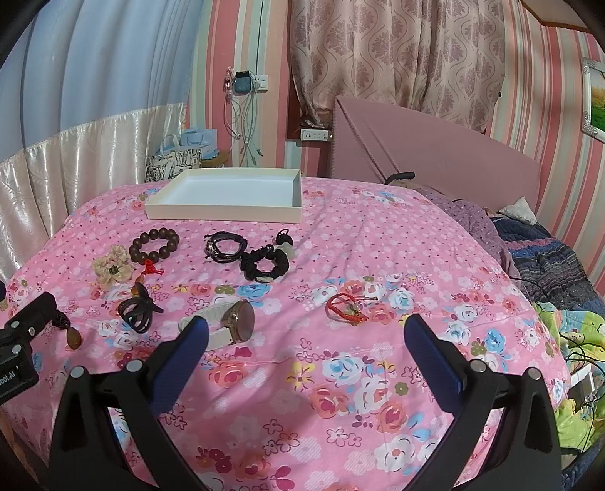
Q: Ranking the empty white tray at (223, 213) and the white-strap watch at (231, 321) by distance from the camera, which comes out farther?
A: The empty white tray
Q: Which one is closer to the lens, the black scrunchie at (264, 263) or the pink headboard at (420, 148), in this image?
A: The black scrunchie
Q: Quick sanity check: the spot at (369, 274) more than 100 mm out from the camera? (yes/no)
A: Yes
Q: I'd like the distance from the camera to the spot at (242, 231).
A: 416 mm
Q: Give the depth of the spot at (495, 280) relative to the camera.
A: 326 mm
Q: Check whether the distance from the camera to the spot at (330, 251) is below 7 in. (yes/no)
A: No
